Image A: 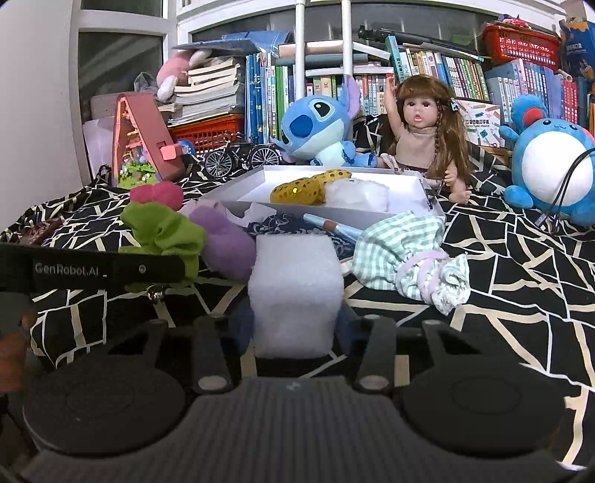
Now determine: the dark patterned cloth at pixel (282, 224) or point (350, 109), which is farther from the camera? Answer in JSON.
{"value": "point (350, 109)"}
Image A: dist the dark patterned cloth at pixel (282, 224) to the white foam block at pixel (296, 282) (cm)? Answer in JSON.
{"value_cm": 15.1}
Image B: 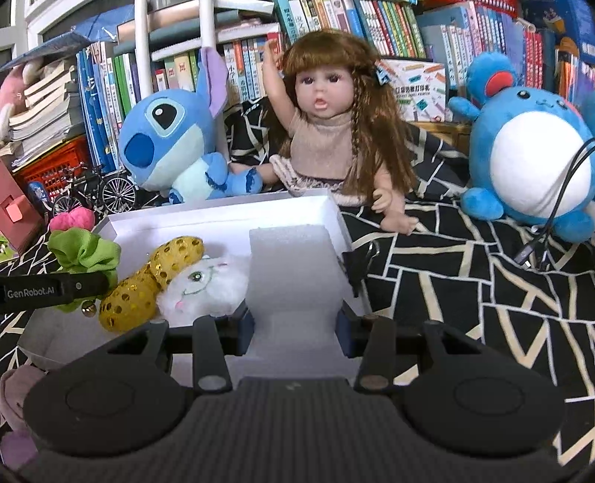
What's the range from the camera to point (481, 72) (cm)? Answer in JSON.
{"value_cm": 24.8}
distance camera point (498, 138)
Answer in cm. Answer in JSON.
{"value_cm": 24.2}
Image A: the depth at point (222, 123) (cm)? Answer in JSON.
{"value_cm": 61.0}
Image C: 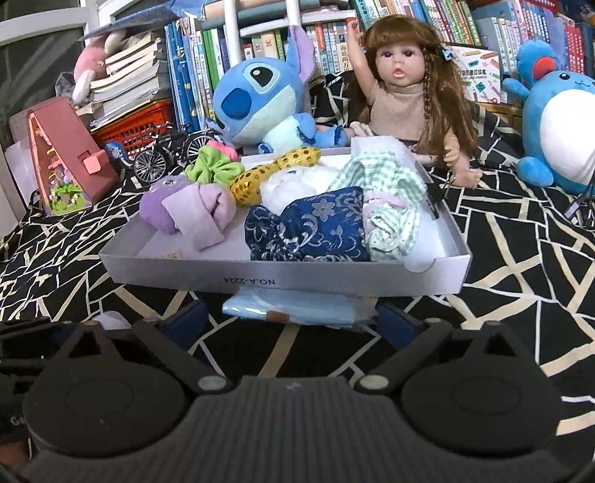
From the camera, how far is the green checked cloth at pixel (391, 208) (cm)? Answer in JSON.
{"value_cm": 19.1}
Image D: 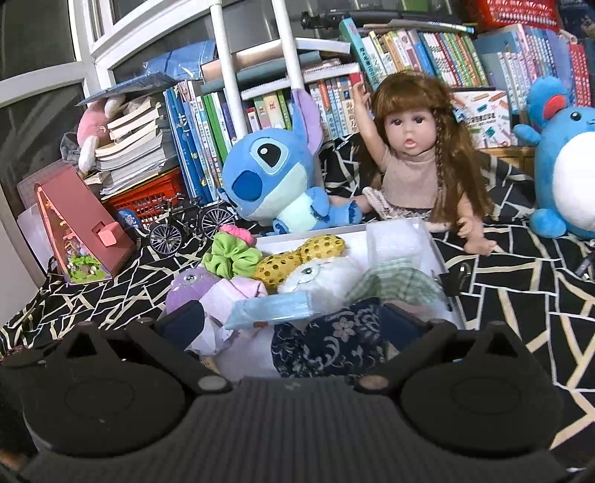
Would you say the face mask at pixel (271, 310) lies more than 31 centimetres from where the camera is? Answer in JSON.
{"value": false}
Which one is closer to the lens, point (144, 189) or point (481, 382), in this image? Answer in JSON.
{"value": "point (481, 382)"}
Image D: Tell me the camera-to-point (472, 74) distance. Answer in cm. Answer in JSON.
{"value_cm": 35.2}
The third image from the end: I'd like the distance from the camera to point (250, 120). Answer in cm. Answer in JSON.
{"value_cm": 37.2}
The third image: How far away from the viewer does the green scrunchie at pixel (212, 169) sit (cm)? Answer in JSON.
{"value_cm": 33.0}
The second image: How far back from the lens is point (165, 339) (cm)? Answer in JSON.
{"value_cm": 7.6}
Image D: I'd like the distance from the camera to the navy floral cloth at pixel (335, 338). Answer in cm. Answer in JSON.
{"value_cm": 19.6}
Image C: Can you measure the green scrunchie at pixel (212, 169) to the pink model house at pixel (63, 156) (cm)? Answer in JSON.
{"value_cm": 34.3}
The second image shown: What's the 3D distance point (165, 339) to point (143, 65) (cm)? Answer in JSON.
{"value_cm": 41.2}
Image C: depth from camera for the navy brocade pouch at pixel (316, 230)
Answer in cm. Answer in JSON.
{"value_cm": 18.6}
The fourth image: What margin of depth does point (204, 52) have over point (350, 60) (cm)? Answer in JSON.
{"value_cm": 14.7}
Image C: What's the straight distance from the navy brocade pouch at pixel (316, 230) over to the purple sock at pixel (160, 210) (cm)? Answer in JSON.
{"value_cm": 17.2}
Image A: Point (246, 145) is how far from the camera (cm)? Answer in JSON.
{"value_cm": 60.9}
